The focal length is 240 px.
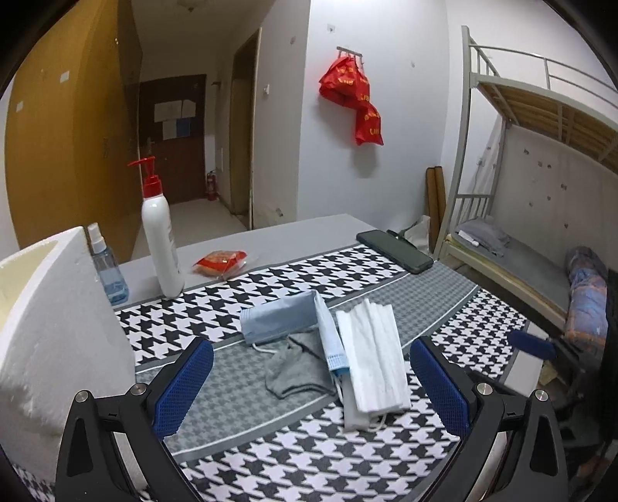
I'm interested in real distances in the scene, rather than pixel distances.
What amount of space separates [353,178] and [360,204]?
0.703ft

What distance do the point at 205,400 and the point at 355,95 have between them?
1.47 meters

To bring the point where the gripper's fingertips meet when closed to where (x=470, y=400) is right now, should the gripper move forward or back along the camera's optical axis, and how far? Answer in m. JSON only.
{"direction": "back", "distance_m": 0.073}

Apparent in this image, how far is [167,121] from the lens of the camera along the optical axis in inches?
97.86

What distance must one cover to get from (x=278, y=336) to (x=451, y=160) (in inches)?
95.65

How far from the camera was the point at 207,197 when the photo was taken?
3.32 metres

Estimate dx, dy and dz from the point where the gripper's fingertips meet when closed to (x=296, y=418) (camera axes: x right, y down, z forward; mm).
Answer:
(-12, 98, 51)

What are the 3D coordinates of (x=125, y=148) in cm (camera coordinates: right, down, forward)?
(-199.8, -129.7, 172.4)

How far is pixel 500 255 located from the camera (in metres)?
1.12

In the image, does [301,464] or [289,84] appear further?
[289,84]

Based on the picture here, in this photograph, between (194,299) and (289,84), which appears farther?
(289,84)

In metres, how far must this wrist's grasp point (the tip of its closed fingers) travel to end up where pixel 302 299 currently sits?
0.12

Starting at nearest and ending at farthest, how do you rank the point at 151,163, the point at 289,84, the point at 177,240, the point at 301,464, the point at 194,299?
1. the point at 301,464
2. the point at 151,163
3. the point at 194,299
4. the point at 289,84
5. the point at 177,240

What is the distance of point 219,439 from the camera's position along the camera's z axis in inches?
6.05

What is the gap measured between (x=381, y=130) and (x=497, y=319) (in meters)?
1.57

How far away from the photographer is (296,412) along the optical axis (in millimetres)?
187

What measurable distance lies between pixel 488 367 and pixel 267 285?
1.088ft

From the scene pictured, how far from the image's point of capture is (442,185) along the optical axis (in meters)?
1.97

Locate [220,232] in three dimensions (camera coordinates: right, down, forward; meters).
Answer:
(-0.930, -0.372, 2.304)

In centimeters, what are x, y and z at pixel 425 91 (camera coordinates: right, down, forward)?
(97.2, -151.3, 142.9)

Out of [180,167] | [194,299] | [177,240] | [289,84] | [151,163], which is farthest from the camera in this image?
[180,167]

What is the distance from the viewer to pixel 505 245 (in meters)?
1.27

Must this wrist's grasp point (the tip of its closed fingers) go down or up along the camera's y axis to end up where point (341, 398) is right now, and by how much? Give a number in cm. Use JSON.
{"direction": "down", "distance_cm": 8.4}

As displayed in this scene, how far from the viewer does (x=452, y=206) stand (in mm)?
1172

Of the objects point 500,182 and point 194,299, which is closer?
point 194,299

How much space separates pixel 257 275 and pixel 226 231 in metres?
2.15

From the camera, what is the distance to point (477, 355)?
23.8 centimetres
